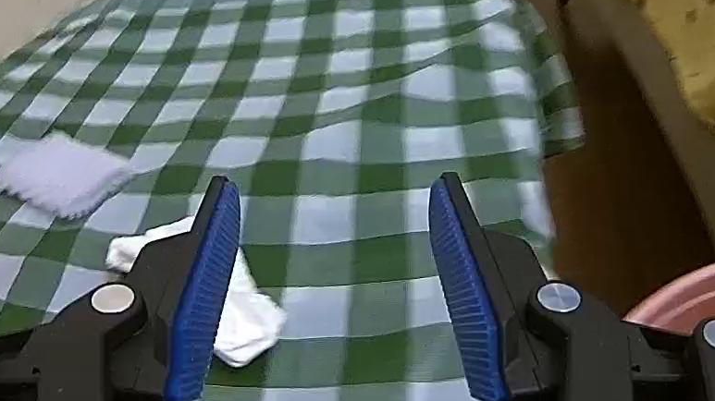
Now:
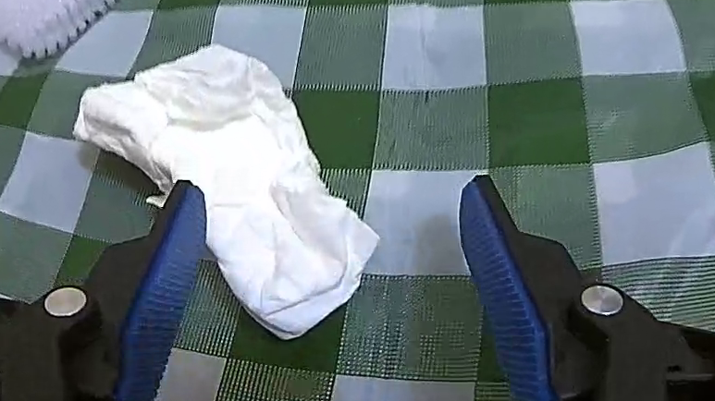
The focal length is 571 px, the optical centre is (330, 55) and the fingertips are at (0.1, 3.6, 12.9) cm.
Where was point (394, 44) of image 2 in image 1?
[299, 218]
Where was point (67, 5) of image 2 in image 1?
[87, 185]
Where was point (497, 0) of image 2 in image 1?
[363, 191]
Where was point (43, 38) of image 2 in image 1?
[71, 206]
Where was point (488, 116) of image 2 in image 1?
[353, 257]
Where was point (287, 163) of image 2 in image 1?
[236, 279]
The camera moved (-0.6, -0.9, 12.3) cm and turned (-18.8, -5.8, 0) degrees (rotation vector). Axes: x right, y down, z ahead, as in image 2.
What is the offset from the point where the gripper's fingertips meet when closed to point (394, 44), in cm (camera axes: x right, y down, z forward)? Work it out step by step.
In image 1: (299, 218)
Lens distortion: small
With the camera's turn undone = (299, 218) rotated by (18.8, 5.8, 0) degrees = (357, 26)
Shift in x = 357 - 394 = -37 px
Pixels from centre = 357 - 330 = 27 px
Depth = (focal length * move right - pixels from centre * move ahead) / shift = (571 * (-0.6) - 27 * 12.3) / (-37) = (-342.6 - 332.1) / (-37) = -674.7 / (-37) = 18.2 cm
Right of the camera = (x - centre x) * depth / focal length = (394 - 330) * 18.2 / 571 = 2.0 cm
Down from the camera = (y - centre y) * depth / focal length = (44 - 55) * 18.2 / 571 = -0.4 cm
From the fingertips = (right, down, depth) - fingertips = (2.0, -0.4, 18.2) - (0.1, 3.6, 12.9) = (1.9, -4.0, 5.3) cm
Between the fingers? no
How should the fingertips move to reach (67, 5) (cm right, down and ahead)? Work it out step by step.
In image 1: (87, 185)
Lens distortion: too large to triangulate
Depth by eye ≈ 20.8 cm
Right of the camera ≈ -10.4 cm
Down from the camera ≈ -2.0 cm
From the fingertips = (right, down, depth) - fingertips = (-10.4, -2.0, 20.8) - (0.1, 3.6, 12.9) = (-10.5, -5.6, 7.9) cm
Between the fingers? no
